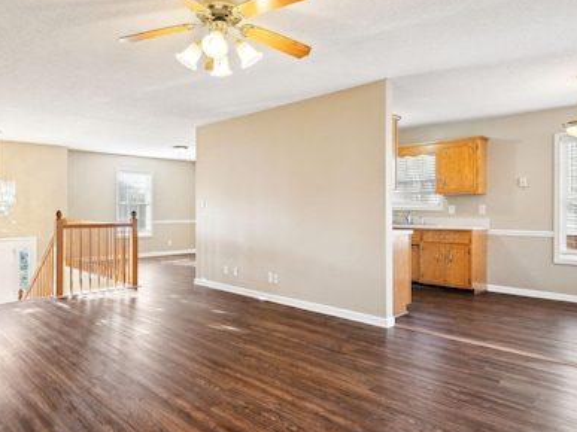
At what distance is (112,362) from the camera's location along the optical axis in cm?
312

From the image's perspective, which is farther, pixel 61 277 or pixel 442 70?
pixel 61 277

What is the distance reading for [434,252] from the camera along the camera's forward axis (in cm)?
644

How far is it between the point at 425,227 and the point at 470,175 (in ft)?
3.10

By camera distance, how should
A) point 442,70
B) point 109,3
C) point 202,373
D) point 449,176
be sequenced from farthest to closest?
point 449,176 > point 442,70 > point 202,373 > point 109,3

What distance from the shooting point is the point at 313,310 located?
4.98m

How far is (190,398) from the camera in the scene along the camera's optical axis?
103 inches

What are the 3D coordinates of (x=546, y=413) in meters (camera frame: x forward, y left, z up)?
(2.70, -1.49, -1.16)

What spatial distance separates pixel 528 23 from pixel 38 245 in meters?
8.40

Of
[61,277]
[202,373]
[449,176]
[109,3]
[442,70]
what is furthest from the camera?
[449,176]

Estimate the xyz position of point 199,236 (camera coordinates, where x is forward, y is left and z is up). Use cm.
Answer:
(653, 145, -32)

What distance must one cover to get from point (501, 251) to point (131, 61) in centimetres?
548

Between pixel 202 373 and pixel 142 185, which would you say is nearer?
pixel 202 373

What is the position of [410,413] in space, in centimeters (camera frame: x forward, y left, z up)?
(259, -69, -116)

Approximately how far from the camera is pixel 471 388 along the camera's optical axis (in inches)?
118

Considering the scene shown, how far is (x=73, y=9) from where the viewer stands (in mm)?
2591

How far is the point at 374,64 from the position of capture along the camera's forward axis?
12.8 ft

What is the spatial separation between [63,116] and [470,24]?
5054mm

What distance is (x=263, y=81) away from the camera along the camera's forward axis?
4289mm

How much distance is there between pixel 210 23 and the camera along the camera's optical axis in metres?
2.42

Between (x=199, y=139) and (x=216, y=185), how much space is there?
0.86 meters

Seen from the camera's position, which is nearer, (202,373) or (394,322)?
(202,373)

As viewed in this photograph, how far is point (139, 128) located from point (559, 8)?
5456 millimetres
